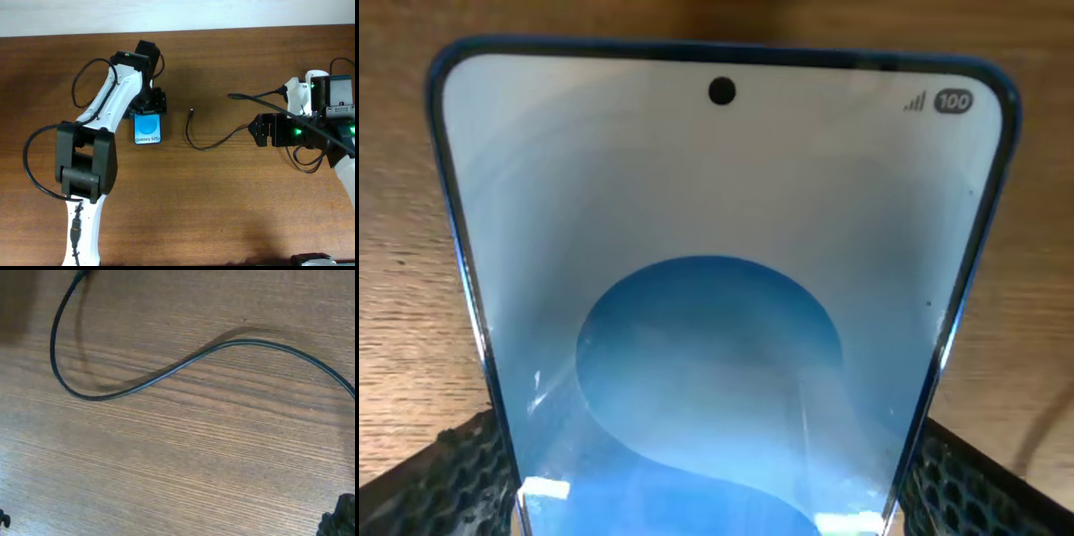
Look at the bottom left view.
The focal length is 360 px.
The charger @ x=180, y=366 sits 218 mm from the gripper's fingertips.
